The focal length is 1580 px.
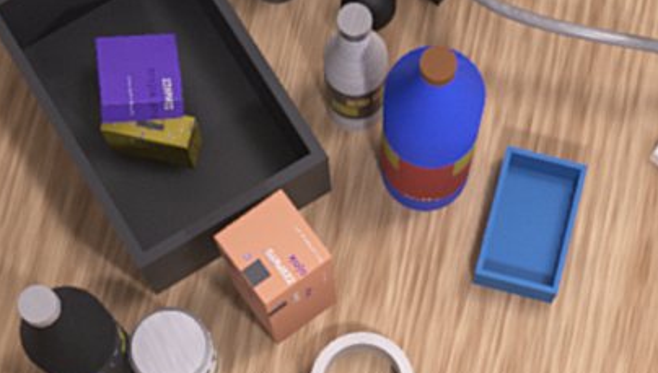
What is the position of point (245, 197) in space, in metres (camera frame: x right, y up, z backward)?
(-0.076, -0.010, -1.447)

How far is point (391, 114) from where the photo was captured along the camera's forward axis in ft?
4.405

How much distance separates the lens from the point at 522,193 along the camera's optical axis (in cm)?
156.3

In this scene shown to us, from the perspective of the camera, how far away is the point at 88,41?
1615 millimetres

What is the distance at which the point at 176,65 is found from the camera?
4.970 feet

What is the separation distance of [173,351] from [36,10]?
1.225ft

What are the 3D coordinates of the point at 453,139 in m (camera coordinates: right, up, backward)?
(0.106, 0.040, -1.339)

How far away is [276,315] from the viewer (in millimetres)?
1403

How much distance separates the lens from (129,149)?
156.0cm

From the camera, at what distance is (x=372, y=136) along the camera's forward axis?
1585mm

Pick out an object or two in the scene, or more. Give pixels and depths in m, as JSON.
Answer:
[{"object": "box", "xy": [279, 266], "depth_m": 1.344}]

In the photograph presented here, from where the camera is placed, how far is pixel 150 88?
1495mm
